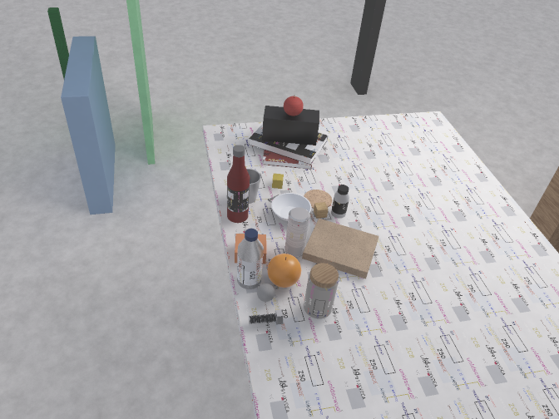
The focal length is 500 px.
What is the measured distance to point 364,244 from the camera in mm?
1327

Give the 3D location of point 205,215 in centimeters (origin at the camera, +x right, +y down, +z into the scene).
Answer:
(-40.3, 3.4, 274.2)

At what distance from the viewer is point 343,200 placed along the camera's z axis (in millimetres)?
1390

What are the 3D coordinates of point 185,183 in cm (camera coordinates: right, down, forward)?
(-54.8, -15.4, 293.3)

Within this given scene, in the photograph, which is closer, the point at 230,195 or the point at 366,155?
the point at 230,195

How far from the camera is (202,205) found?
9.186ft

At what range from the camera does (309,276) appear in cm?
111.5

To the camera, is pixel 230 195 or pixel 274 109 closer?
pixel 230 195

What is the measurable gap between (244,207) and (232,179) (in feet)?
0.328

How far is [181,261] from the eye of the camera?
2.487 metres

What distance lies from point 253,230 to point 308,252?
21.2cm

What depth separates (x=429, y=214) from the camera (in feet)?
4.829

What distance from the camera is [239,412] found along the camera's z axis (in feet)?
6.367

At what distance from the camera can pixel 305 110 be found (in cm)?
161.6

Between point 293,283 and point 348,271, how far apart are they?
0.160 m

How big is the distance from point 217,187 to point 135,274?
1107 mm

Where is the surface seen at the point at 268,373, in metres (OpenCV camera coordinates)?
(-0.024, 0.346, 1.060)

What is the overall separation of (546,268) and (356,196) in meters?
0.543

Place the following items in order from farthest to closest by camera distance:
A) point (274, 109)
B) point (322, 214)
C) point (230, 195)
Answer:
point (274, 109), point (322, 214), point (230, 195)

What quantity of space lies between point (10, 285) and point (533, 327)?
2152mm

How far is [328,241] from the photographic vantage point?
1.327 m

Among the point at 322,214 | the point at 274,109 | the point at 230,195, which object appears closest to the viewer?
the point at 230,195
